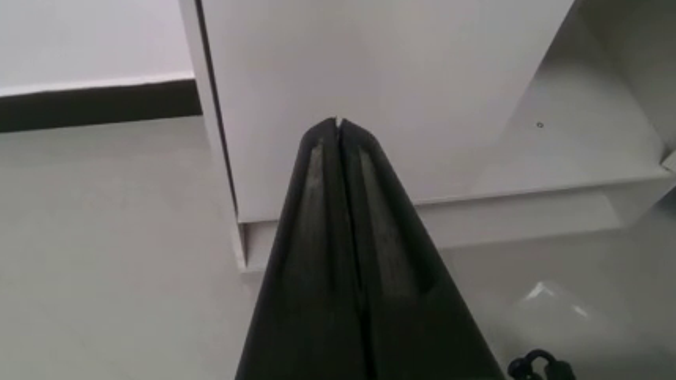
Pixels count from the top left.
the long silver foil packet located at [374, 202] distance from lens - Not found.
Euclidean distance the spot at pixel [634, 193] to the floor located at [0, 281] - 66.5 centimetres.
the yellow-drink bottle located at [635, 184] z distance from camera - No yellow-drink bottle in view.
